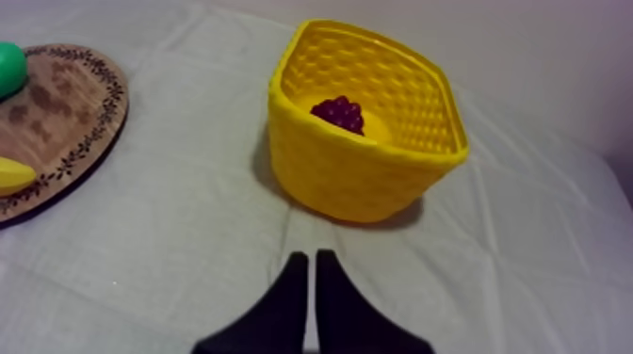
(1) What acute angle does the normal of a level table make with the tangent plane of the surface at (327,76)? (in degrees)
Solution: 8 degrees
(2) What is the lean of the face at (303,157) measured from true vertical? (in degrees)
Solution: 9 degrees
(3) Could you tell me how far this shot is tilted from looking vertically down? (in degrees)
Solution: 45 degrees
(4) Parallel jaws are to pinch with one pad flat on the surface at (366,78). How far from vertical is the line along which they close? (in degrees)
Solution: 82 degrees
